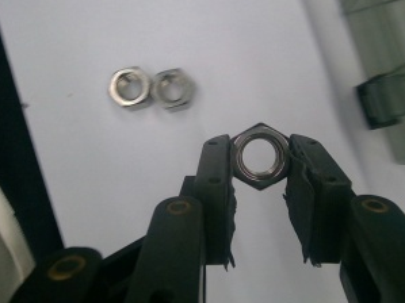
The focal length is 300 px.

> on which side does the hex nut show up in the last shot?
left
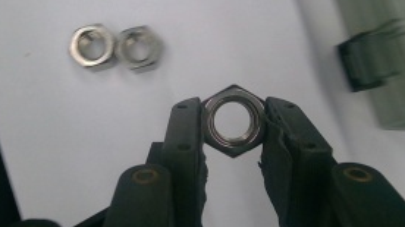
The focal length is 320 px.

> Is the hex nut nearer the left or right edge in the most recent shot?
left
